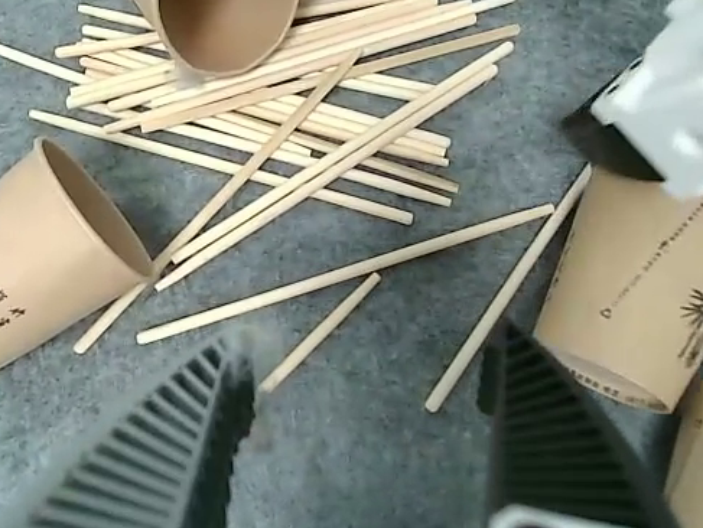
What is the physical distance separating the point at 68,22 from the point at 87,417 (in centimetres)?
20.8

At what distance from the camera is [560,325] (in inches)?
10.03

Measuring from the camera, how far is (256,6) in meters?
0.312

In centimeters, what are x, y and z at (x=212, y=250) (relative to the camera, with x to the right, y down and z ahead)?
(-6.3, -0.6, 29.1)

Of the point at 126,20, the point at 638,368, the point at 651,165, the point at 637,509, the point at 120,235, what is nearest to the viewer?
the point at 637,509

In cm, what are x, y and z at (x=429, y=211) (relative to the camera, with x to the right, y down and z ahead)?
(3.7, -2.5, 30.9)

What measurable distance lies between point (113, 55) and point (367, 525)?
0.252m

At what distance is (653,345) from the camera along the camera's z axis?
24.0cm

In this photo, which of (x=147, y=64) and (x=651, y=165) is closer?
(x=651, y=165)

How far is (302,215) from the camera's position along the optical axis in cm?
30.5

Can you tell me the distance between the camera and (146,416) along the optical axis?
0.099 metres

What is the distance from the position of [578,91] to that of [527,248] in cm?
9.0

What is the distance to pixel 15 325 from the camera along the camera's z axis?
237 millimetres

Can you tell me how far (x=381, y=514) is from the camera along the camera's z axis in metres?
0.270

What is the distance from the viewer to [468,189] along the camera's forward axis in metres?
0.313

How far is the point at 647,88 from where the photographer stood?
18.7 centimetres

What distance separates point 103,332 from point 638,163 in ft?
0.726

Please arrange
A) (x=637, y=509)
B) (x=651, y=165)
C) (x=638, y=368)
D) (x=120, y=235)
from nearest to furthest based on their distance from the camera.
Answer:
(x=637, y=509) → (x=651, y=165) → (x=638, y=368) → (x=120, y=235)

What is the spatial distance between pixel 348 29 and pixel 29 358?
219 mm

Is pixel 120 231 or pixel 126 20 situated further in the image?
pixel 126 20

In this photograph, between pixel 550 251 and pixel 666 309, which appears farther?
pixel 550 251

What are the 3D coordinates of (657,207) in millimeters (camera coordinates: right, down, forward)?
(111, -21, 247)
